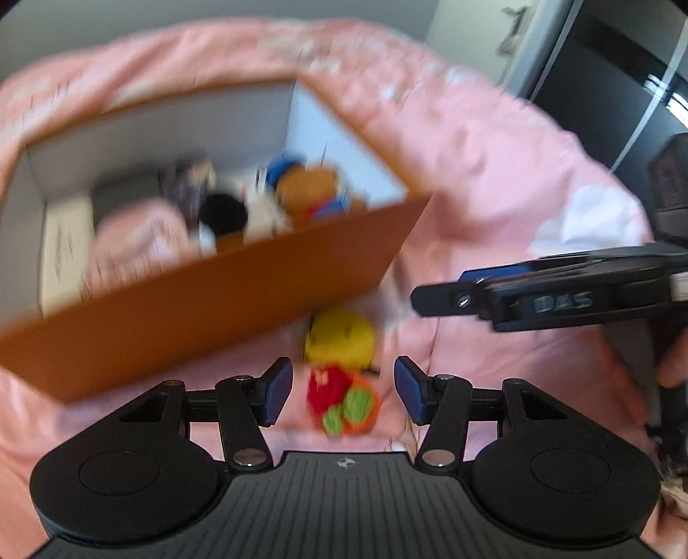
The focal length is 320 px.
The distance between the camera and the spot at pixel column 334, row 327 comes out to 24.9 centimetres.
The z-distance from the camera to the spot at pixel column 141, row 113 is 21.7 centimetres.
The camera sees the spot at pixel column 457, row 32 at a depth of 168.6 centimetres.
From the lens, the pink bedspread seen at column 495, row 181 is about 27.5 centimetres away.
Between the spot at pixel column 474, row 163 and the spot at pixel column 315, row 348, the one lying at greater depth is the spot at pixel column 474, row 163.
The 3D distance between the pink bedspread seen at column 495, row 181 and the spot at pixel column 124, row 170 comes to 36.7 centimetres.
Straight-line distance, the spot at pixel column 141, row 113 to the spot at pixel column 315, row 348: 26.2 centimetres.
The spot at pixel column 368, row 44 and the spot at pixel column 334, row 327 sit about 111.4 centimetres from each other.
